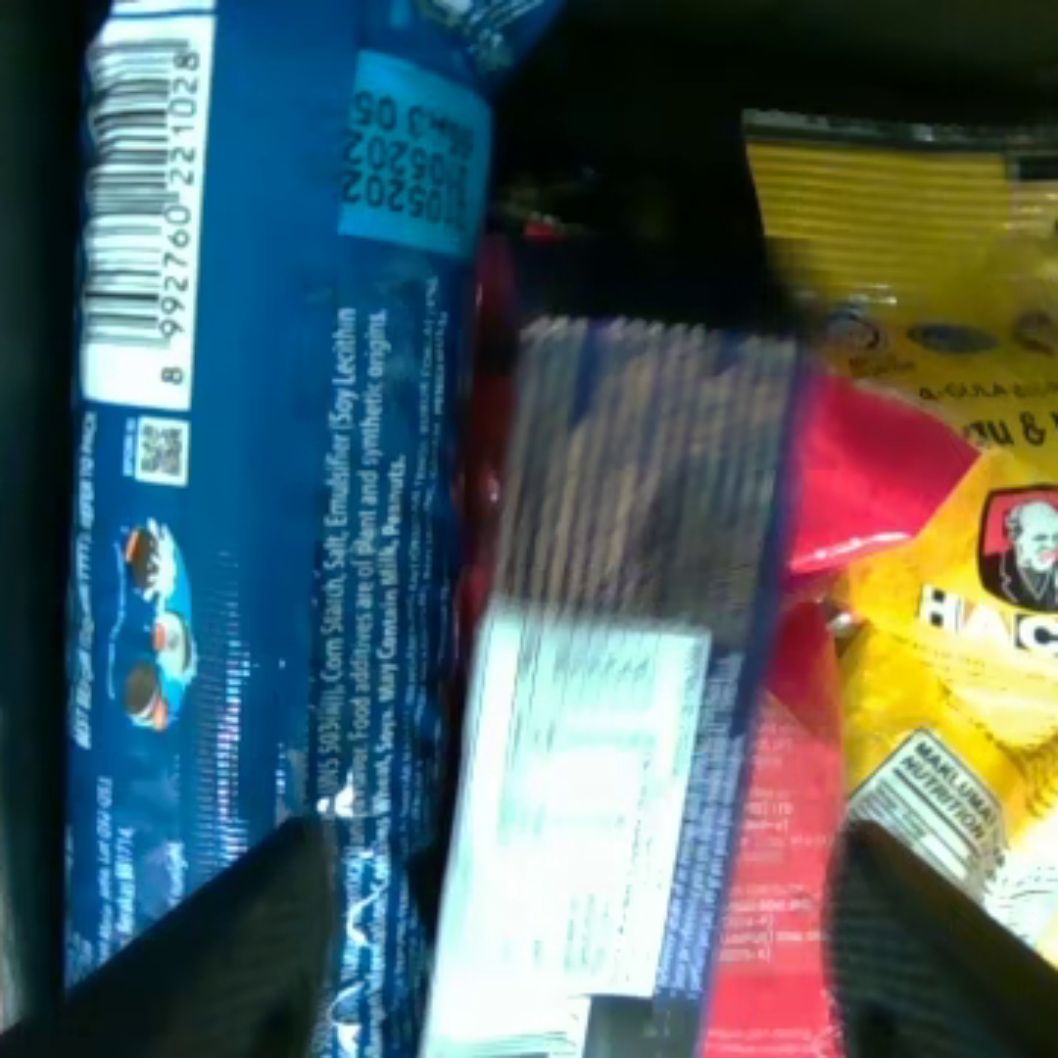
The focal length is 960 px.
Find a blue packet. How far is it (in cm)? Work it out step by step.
Location: (283, 116)
Opposite edges: (78, 480), (453, 529)
Apparent size = √((453 - 78)² + (529 - 480)²) = 378 px
True size ≈ 3.6 cm
Distance = focal length × true size / apparent size = 960 × 3.6 / 378 = 9.1 cm
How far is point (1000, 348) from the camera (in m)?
0.13
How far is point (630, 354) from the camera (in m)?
0.09
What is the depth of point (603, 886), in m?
0.10
